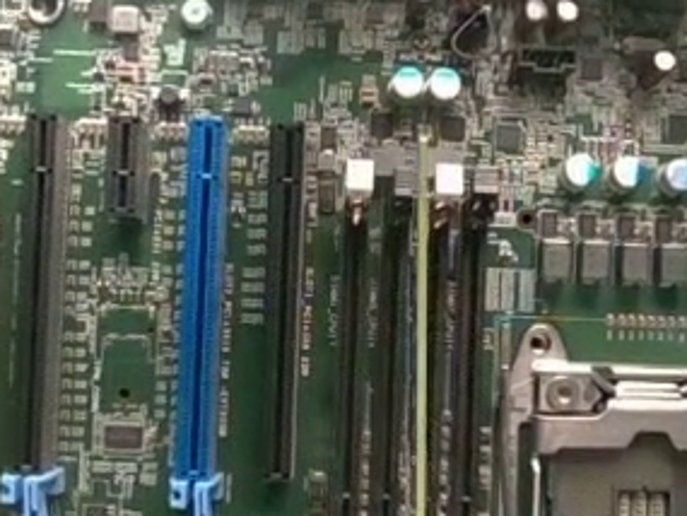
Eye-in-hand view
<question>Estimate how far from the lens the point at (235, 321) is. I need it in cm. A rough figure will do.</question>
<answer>approximately 25 centimetres</answer>
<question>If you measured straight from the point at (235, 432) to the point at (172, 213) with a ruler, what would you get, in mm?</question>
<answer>approximately 59 millimetres</answer>
